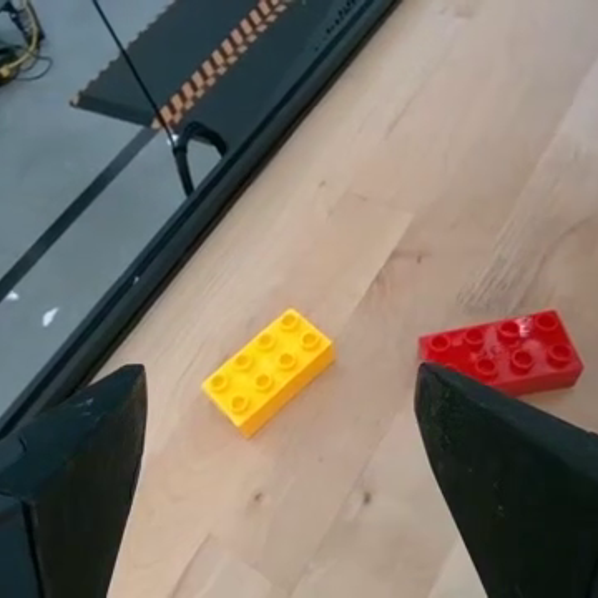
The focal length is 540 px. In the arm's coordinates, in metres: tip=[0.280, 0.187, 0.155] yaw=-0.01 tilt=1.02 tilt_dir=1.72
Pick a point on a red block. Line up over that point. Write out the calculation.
Red block: at (515, 354)
Where the gripper would land: (346, 565)
Error right in the image: about 0.088 m
Error up in the image: about 0.078 m
Image right, in the arm's axes = (cos(yaw), sin(yaw)) = (cos(-0.01), sin(-0.01)) = (1.000, -0.010)
Image up, in the arm's axes = (-sin(yaw), cos(yaw)) = (0.010, 1.000)
Move = error right * image right + error up * image up = 0.088 * (1.000, -0.010) + 0.078 * (0.010, 1.000) = (0.089, 0.077) m
New position = tip + move = (0.280, 0.187) + (0.089, 0.077) = (0.369, 0.264) m
Length of the move = sqrt(0.089^2 + 0.077^2) = 0.118 m
Lined up to begin with (within 0.02 m)? 0.118 >= 0.02, so no
